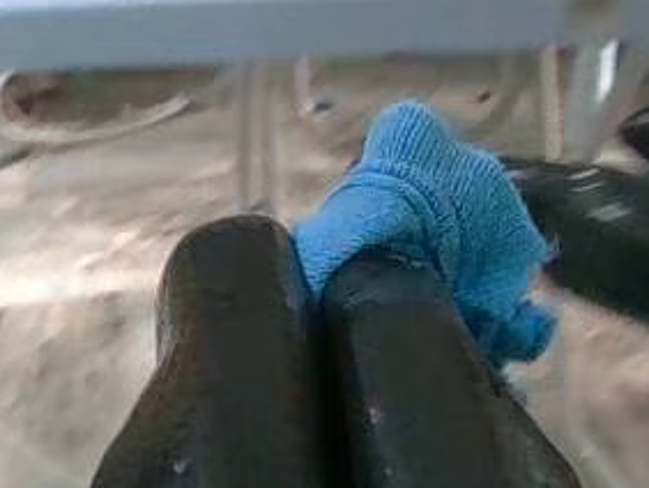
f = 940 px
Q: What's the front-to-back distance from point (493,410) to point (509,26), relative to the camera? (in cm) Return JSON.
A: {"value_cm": 52.8}
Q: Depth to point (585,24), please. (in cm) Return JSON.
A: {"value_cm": 59.9}
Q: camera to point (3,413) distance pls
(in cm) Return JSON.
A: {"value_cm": 132.5}
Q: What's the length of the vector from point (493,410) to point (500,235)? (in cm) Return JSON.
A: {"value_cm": 3.8}
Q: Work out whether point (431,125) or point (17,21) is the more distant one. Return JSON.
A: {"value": "point (17,21)"}
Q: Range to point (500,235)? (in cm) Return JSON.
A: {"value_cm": 10.2}
